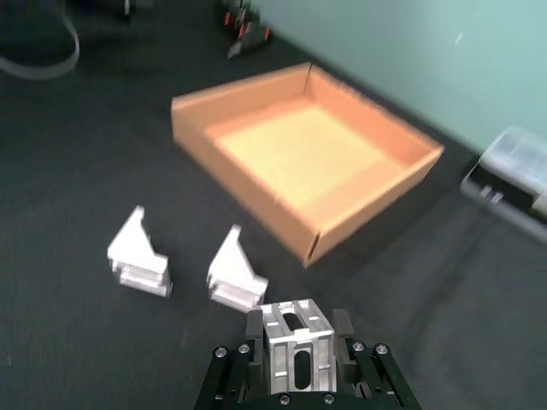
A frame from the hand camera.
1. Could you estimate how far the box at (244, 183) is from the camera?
28.7 cm.
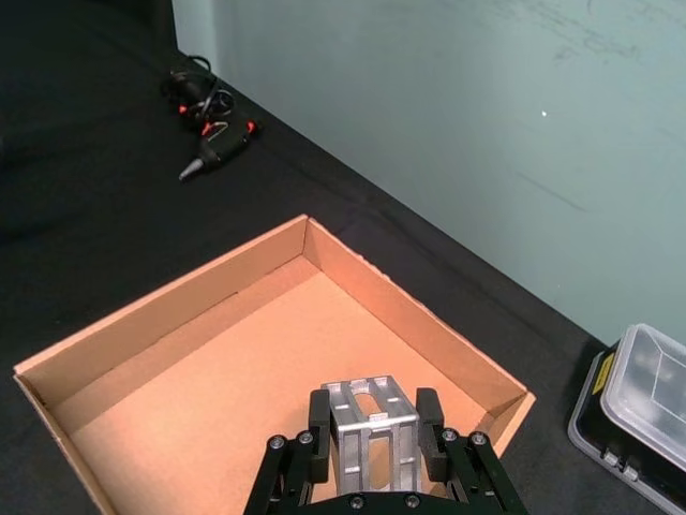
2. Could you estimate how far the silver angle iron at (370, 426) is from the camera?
14.3 cm.
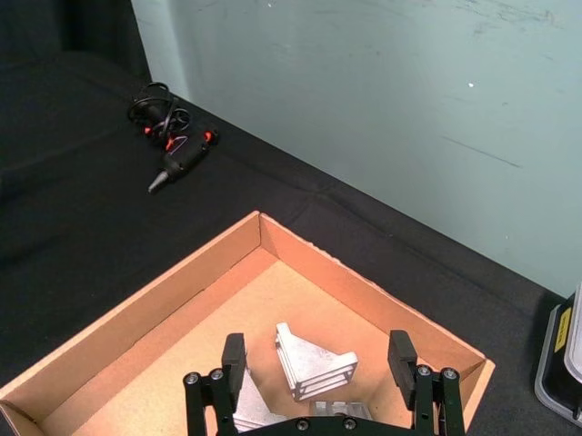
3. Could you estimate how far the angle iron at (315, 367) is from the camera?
21.0 cm.
